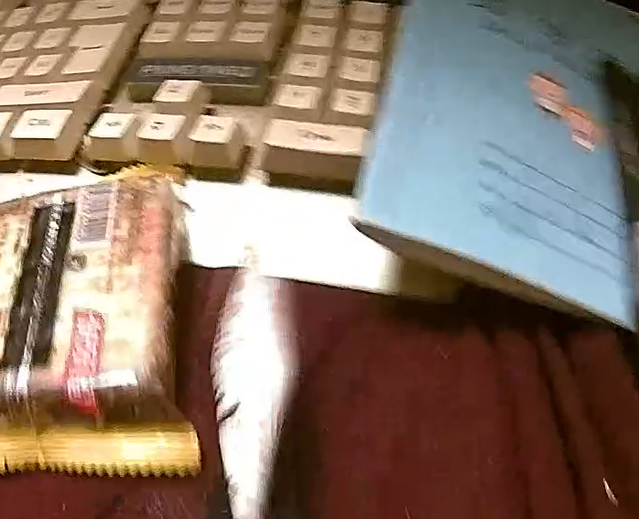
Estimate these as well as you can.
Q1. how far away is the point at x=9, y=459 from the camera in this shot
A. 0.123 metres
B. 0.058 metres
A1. A.

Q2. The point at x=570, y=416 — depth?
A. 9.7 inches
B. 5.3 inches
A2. B.

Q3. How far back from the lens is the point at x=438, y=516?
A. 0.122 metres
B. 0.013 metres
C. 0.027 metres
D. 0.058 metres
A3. A.

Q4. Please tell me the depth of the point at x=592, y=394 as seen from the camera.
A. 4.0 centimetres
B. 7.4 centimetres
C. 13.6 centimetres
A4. C.

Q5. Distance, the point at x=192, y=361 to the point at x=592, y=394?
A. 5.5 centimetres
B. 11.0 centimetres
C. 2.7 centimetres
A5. B.

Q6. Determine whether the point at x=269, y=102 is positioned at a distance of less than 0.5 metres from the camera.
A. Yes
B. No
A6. A.

